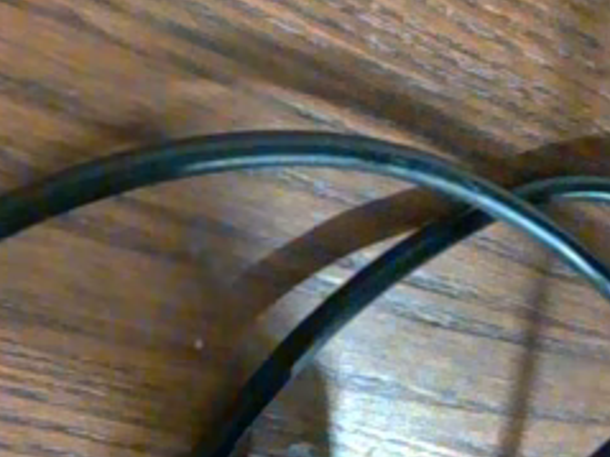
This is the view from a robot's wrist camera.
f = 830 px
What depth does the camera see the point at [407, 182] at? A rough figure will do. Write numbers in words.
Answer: nine centimetres
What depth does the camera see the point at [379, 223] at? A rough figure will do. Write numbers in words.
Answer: nine centimetres
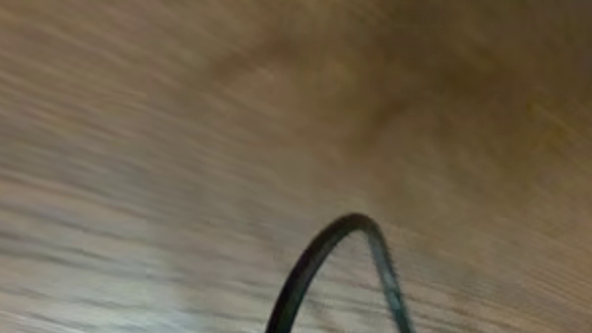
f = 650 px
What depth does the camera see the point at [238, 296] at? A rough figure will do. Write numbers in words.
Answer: eighteen centimetres
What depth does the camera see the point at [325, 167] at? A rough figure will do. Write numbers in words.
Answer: eighteen centimetres
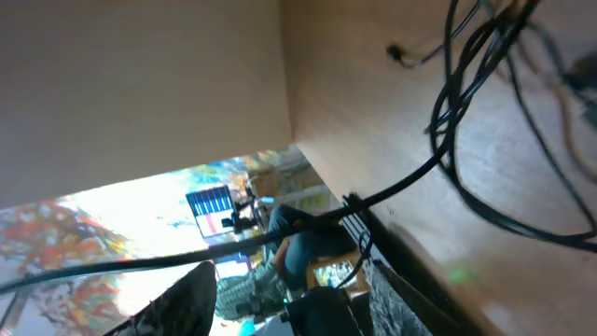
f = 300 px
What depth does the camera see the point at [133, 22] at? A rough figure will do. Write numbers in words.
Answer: sixty-one centimetres
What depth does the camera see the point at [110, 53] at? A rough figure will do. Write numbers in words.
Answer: sixty-two centimetres
